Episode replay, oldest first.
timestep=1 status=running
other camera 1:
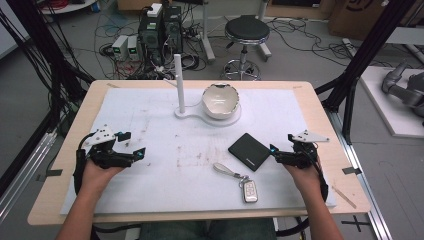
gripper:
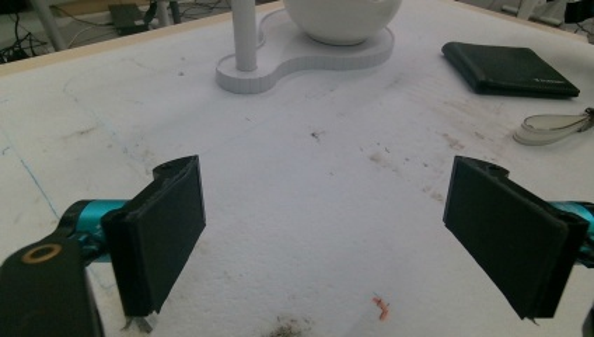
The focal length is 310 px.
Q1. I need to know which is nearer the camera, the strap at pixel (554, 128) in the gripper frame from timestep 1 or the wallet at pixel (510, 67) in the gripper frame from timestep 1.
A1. The strap

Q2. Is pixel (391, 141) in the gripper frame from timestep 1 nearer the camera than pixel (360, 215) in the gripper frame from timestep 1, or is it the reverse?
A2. Pixel (360, 215) in the gripper frame from timestep 1

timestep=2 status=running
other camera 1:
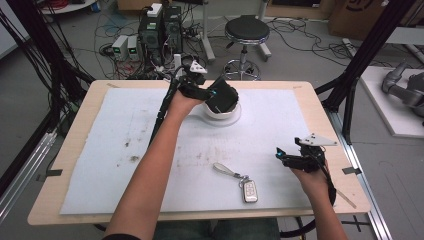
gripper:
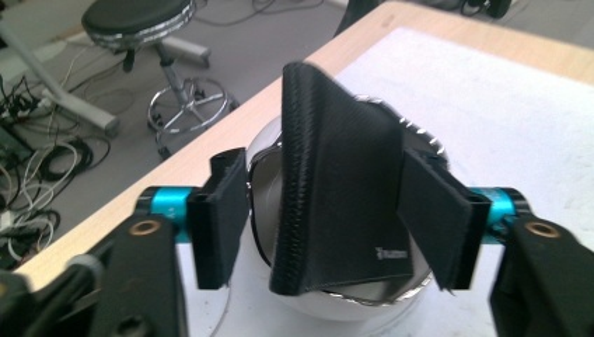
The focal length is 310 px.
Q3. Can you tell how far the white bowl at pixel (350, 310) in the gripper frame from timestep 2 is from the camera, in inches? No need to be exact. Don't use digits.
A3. Six inches

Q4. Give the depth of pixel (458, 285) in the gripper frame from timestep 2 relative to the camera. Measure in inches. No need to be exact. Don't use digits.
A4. Three inches

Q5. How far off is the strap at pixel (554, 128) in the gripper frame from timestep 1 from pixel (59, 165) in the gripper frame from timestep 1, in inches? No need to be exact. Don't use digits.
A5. Sixteen inches

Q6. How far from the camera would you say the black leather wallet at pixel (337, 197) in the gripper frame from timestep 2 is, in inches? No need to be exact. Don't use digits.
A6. Five inches

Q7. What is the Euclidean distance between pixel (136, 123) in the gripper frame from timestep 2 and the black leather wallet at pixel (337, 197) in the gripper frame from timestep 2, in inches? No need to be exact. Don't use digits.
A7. Fifty-six inches

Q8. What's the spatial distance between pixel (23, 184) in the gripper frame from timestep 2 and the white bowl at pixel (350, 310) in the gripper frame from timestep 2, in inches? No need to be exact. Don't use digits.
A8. Fifty-eight inches

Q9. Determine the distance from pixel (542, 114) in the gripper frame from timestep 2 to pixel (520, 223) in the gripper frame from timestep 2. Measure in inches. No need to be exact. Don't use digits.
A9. Thirteen inches

